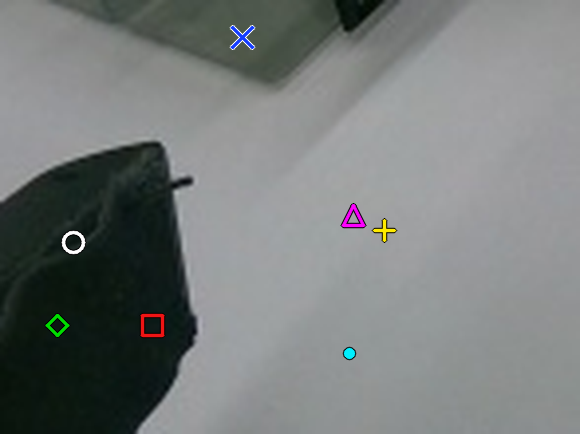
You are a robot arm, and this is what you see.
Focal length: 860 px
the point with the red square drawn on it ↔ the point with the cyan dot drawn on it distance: 8.8 cm
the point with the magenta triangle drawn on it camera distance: 19.8 cm
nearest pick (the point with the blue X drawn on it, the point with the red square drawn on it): the point with the red square drawn on it
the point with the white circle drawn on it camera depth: 8.3 cm
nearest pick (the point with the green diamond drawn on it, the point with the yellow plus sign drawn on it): the point with the green diamond drawn on it
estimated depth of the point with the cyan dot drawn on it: 17.5 cm
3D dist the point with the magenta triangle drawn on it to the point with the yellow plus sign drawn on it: 0.9 cm
